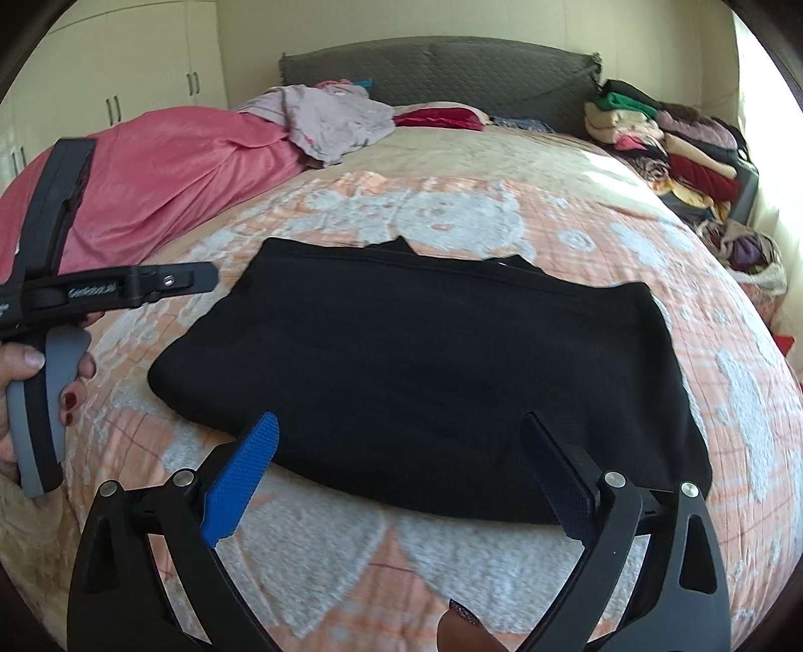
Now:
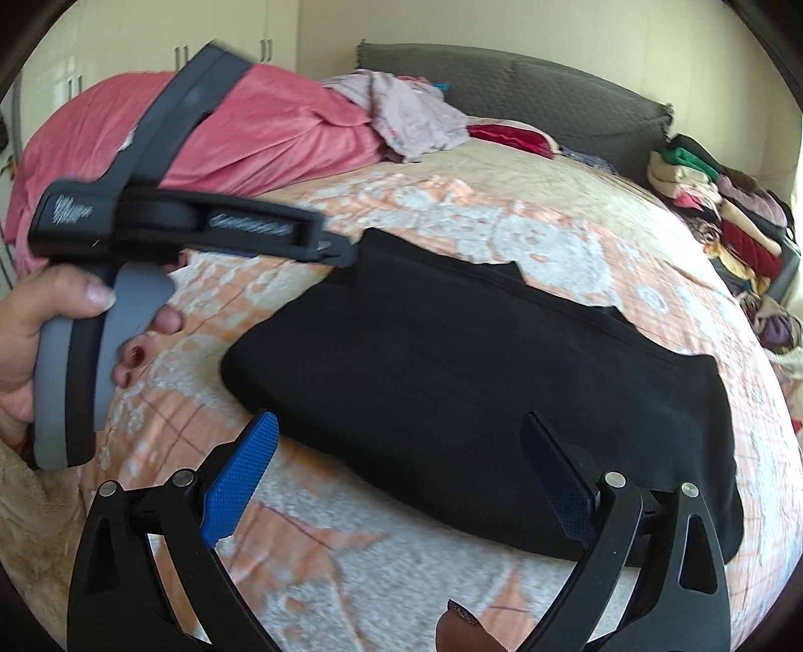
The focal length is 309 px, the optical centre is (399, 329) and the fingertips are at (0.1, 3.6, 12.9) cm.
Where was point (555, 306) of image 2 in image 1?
[444, 268]
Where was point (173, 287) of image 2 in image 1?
[89, 336]
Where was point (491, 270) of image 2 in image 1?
[375, 249]
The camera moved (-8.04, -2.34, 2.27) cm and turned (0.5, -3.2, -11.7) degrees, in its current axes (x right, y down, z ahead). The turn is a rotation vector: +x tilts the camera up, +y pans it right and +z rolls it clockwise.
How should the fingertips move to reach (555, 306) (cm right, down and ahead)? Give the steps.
Match in image 1: (444, 268)
Lens distortion: too large to triangulate
Depth ≈ 26.1 cm
Right of the camera ≈ 14.6 cm
Down from the camera ≈ -2.1 cm
Offset = (right, down, depth) - fingertips = (14.6, -2.1, 26.1) - (0.1, 3.6, 12.9) = (14.5, -5.7, 13.2) cm
Between the fingers? no
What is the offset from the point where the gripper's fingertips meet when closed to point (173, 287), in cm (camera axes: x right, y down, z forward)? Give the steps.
Match in image 1: (89, 336)
Lens distortion: too large to triangulate
Depth ≈ 12.2 cm
Right of the camera ≈ -11.2 cm
Down from the camera ≈ -2.1 cm
Offset = (right, down, depth) - fingertips = (-11.2, -2.1, 12.2) - (0.1, 3.6, 12.9) = (-11.3, -5.7, -0.7) cm
Between the fingers? no
